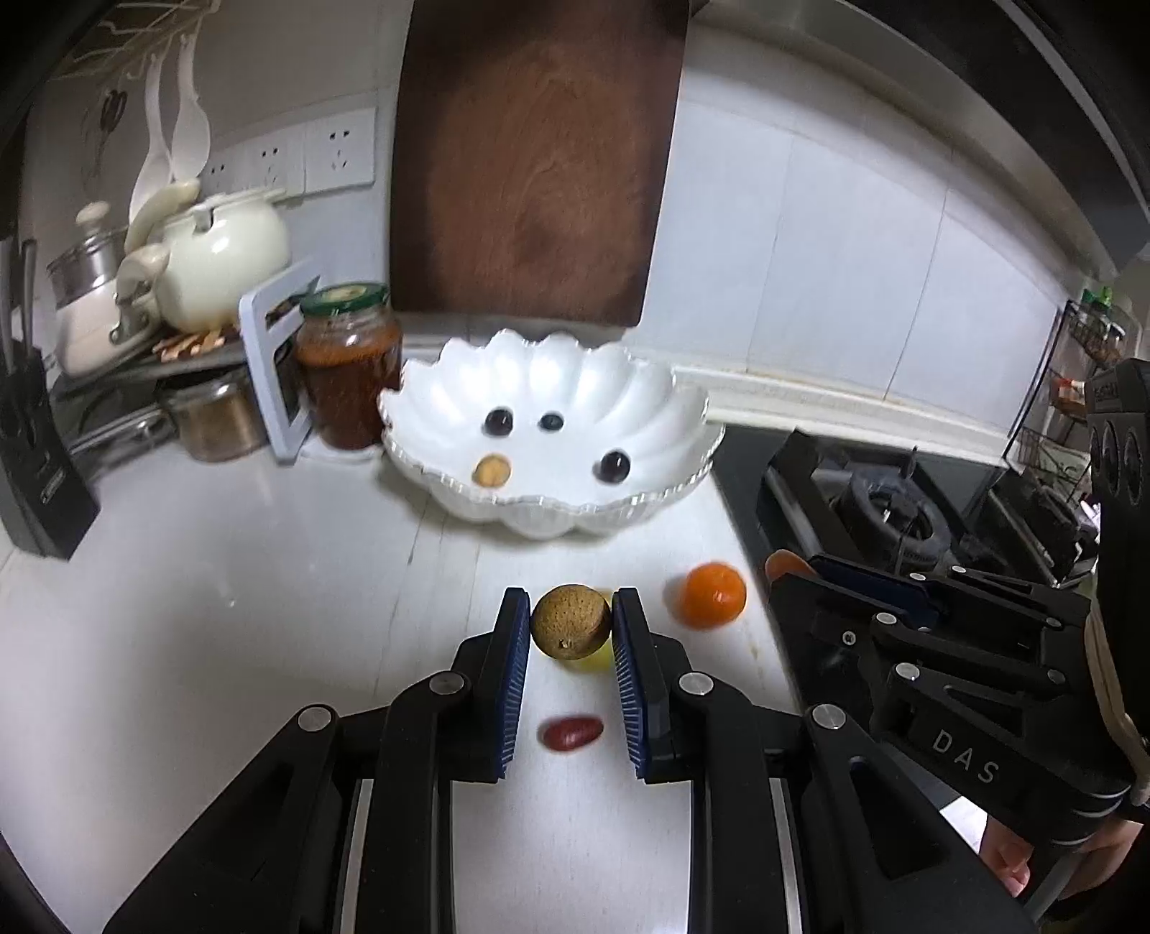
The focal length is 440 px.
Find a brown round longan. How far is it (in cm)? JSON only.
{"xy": [571, 622], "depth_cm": 11.1}
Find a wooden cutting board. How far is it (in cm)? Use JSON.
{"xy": [536, 159], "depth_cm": 33.0}
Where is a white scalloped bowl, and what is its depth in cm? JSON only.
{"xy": [647, 403], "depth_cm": 43.8}
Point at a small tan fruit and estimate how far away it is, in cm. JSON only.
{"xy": [491, 471], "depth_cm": 34.1}
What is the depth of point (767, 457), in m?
0.440
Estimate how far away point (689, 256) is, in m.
0.420
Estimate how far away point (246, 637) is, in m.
0.225
